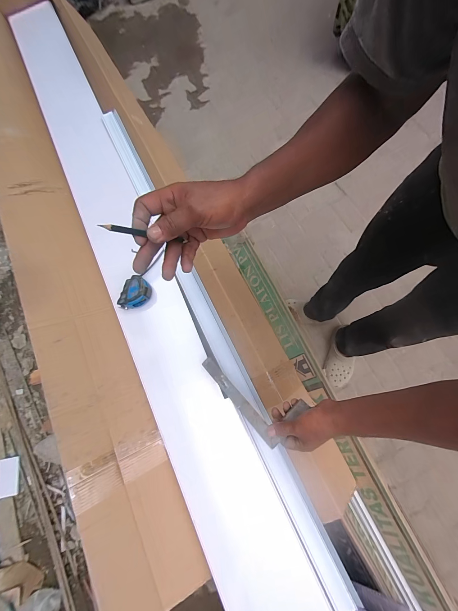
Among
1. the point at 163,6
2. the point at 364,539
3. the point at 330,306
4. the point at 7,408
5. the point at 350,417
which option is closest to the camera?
the point at 350,417

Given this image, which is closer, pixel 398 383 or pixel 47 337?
pixel 47 337

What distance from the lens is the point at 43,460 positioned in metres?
1.098

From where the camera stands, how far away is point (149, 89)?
66.26 inches

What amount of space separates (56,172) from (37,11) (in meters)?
0.829

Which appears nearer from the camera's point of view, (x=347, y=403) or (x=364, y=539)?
(x=347, y=403)

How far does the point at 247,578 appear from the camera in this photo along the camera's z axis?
0.707 meters

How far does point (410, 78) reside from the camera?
0.892 ft

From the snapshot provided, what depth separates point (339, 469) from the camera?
2.263 feet

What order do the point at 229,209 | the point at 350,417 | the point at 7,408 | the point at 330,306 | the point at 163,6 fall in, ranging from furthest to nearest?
the point at 163,6
the point at 7,408
the point at 330,306
the point at 350,417
the point at 229,209

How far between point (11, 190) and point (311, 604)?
1.514 metres

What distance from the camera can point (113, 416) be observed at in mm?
665

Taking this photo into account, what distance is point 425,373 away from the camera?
1.196m

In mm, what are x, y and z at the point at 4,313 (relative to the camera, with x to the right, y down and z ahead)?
(-1203, 44, 1321)

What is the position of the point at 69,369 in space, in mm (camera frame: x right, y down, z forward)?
(-442, 177, 681)

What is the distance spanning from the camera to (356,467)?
649mm

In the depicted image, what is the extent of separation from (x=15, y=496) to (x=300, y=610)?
1184mm

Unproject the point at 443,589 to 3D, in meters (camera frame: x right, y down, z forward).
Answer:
(0.461, 0.611, 0.530)

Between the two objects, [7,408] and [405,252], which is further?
[7,408]

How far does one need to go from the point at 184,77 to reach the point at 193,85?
0.283 feet

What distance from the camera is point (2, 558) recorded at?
0.962 meters

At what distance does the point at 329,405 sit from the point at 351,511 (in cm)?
39.9

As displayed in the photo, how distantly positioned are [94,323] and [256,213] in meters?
0.647
